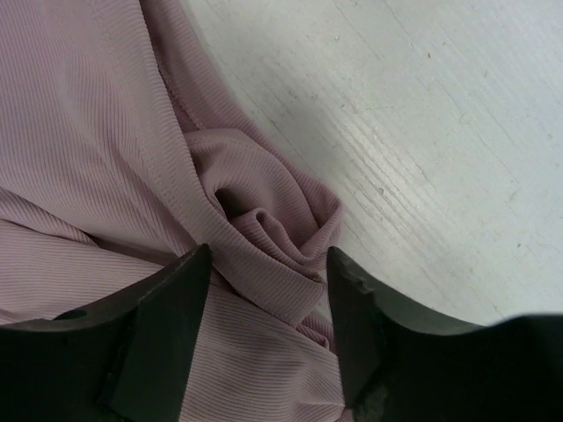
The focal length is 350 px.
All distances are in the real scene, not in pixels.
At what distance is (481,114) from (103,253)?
0.636 ft

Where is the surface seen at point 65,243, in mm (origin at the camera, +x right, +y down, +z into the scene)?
(-104, 13, 164)

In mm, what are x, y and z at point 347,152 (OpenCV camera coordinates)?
(32, -31, 170)

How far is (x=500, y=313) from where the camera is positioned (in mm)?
187

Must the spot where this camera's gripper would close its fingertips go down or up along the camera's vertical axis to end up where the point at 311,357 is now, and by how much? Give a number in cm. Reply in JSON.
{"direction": "down", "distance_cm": 5.1}

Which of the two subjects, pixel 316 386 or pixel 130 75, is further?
pixel 316 386

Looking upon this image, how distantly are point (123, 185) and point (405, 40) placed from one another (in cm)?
14.5

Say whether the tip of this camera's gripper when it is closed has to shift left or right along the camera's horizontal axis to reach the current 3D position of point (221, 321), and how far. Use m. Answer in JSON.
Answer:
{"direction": "left", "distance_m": 0.022}

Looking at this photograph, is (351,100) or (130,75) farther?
(351,100)

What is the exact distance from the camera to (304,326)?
17.9cm

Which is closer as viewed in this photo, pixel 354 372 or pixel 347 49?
pixel 354 372

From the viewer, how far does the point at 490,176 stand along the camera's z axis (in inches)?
6.69

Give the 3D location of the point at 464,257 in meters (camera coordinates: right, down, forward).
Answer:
(0.096, 0.021, 0.180)

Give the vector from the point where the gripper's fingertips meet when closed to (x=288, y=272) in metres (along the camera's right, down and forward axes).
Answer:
(0.009, 0.008, 0.001)

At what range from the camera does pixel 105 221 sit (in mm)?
158

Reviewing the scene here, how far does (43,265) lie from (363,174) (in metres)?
0.161

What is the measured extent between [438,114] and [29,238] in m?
0.204

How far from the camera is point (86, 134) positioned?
0.496 feet

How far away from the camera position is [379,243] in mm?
180

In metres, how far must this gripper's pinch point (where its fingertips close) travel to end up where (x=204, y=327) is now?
0.047

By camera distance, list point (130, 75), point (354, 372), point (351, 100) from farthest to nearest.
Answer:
point (351, 100), point (130, 75), point (354, 372)

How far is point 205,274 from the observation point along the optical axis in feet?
0.479

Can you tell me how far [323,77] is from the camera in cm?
16.2

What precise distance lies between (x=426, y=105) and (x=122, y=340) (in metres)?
0.158

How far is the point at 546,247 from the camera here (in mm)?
177

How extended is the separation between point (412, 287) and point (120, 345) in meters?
0.154

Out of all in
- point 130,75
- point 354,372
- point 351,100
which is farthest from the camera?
point 351,100
